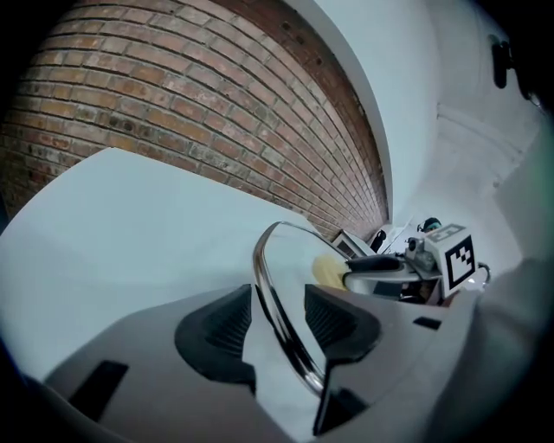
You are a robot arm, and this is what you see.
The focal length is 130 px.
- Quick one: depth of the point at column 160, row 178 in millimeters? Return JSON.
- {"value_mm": 234}
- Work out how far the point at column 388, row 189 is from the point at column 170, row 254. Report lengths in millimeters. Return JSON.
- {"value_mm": 1808}
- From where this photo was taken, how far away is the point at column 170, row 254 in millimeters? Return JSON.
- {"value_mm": 141}
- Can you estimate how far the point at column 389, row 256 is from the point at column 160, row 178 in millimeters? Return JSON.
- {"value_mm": 484}
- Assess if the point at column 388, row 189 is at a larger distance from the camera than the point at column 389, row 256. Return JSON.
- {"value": true}
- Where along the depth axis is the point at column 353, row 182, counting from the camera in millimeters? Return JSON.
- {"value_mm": 934}
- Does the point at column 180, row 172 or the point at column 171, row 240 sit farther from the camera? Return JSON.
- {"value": "point at column 180, row 172"}
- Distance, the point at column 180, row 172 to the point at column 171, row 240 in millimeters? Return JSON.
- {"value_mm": 255}
